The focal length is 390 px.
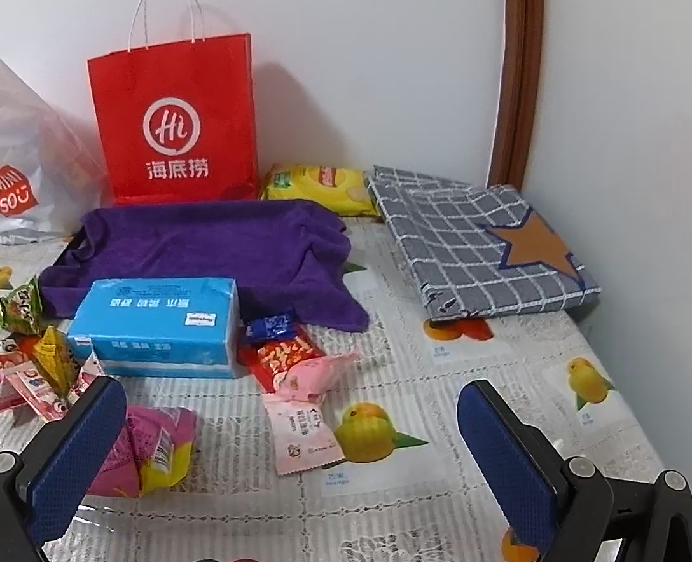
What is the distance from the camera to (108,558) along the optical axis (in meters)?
0.19

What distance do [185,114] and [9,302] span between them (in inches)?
13.08

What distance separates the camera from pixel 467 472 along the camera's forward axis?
0.28 metres

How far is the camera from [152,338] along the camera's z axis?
0.30m

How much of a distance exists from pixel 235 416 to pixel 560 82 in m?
0.66

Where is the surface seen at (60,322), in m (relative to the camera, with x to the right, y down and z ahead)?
(-0.329, 0.052, 0.368)

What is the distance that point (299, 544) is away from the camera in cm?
22.6

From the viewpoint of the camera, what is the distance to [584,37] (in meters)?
0.42

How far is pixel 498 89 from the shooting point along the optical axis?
2.080 ft

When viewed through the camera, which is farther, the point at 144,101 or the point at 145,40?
the point at 145,40

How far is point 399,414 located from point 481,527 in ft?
0.41

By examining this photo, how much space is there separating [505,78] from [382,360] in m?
0.56

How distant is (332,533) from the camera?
23.5 cm

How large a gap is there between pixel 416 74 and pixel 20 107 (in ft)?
2.07

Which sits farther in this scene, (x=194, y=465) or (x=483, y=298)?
(x=483, y=298)

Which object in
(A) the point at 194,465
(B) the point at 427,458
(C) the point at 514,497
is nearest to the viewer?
(C) the point at 514,497

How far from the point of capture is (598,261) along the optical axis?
1.579ft

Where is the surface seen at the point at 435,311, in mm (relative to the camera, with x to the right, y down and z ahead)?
(95, 32, 406)

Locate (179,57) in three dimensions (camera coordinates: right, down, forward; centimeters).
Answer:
(-20.7, -29.0, 41.3)

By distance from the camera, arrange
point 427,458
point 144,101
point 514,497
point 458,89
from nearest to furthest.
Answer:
point 514,497 < point 427,458 < point 144,101 < point 458,89

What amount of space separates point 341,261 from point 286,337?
0.458ft

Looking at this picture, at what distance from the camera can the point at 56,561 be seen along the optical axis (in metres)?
0.17

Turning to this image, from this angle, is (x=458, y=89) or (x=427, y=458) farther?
(x=458, y=89)
